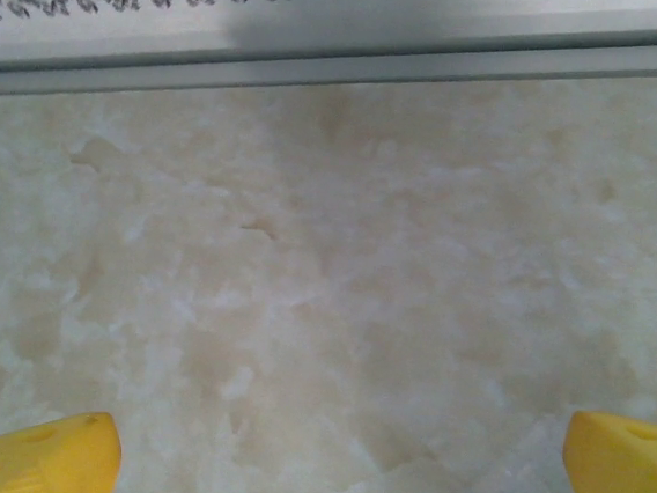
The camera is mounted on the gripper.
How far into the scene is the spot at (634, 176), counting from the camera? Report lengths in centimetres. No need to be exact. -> 28 cm
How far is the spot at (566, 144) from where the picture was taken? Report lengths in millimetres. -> 299 mm
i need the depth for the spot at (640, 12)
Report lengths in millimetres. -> 304 mm
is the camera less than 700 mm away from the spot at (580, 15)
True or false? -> True
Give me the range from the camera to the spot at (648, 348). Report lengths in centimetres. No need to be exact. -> 25 cm
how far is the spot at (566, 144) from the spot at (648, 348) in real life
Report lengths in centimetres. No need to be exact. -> 14 cm
